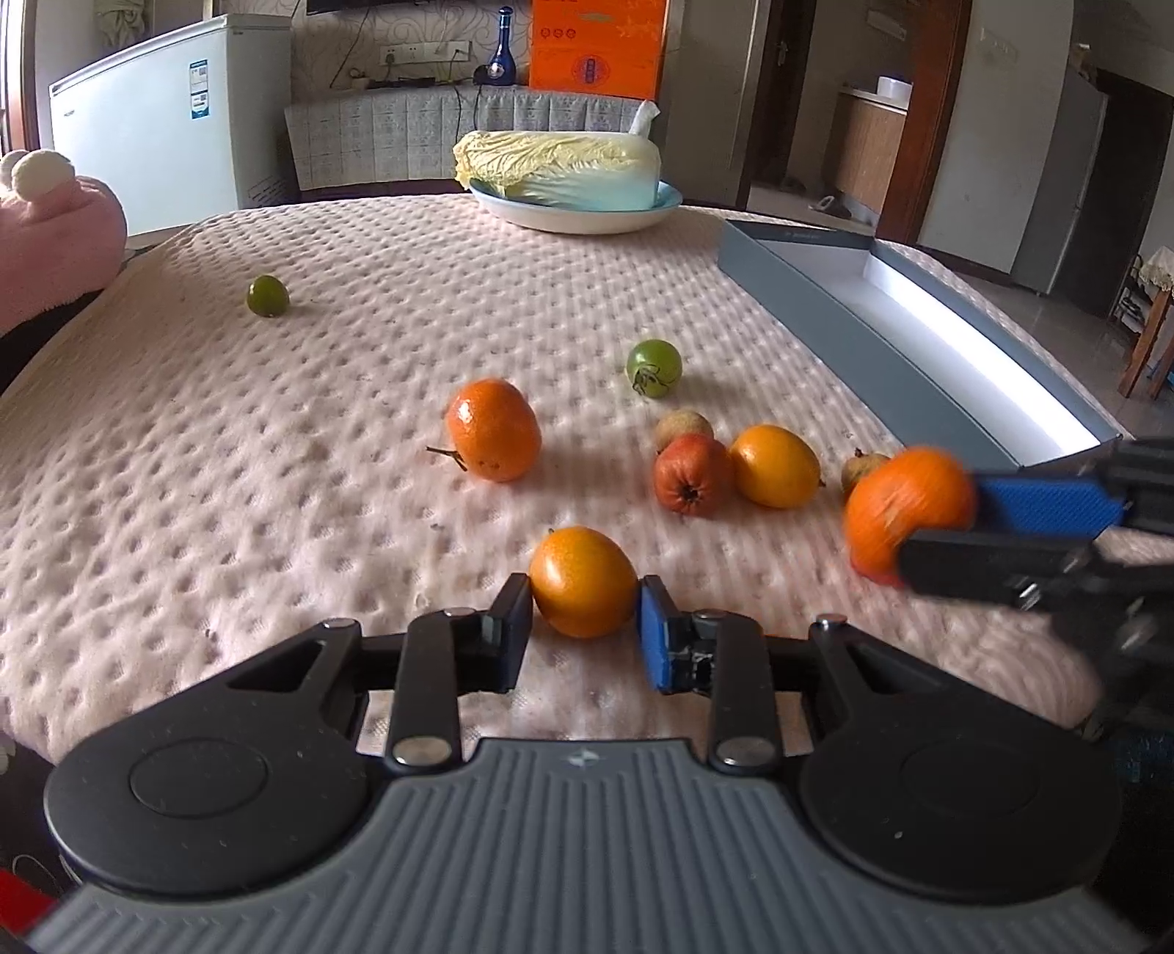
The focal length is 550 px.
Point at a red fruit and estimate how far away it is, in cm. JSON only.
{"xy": [695, 468], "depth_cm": 19.7}
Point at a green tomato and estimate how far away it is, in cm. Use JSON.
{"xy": [654, 362], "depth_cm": 26.0}
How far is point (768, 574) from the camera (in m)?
0.194
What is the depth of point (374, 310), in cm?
32.2
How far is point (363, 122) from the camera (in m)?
1.430
